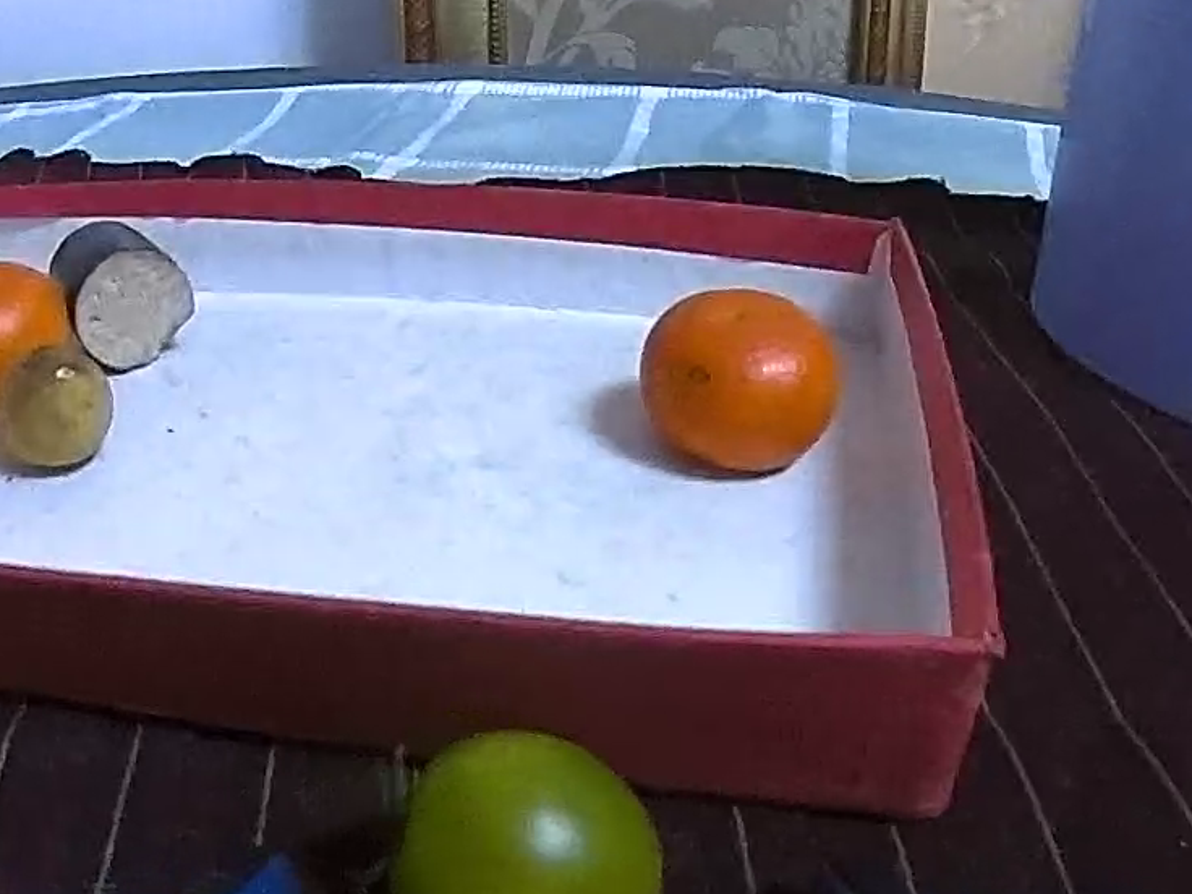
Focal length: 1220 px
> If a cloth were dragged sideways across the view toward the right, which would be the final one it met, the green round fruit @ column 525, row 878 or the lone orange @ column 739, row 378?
the lone orange
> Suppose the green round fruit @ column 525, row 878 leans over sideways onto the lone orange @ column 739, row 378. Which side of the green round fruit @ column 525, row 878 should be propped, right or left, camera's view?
right
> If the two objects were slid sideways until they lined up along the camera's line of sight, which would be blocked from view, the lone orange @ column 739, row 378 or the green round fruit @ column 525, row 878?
the lone orange
